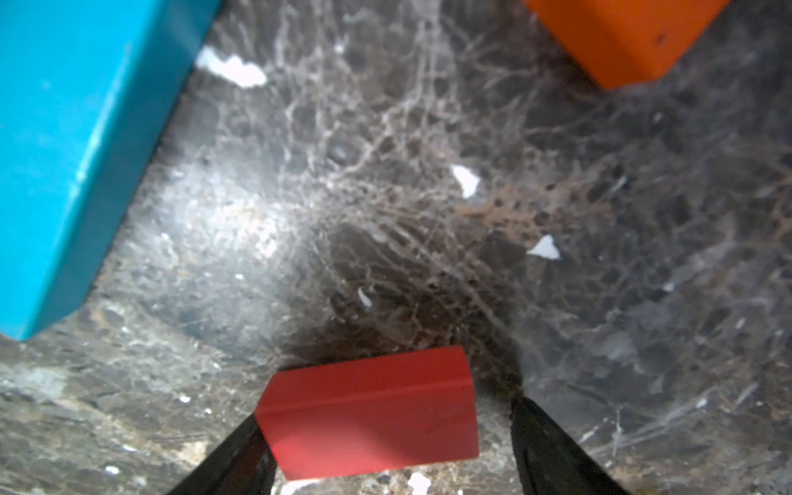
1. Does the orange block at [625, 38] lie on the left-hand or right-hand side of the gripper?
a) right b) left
a
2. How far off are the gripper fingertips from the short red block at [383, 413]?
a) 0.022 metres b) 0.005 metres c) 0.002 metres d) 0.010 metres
a
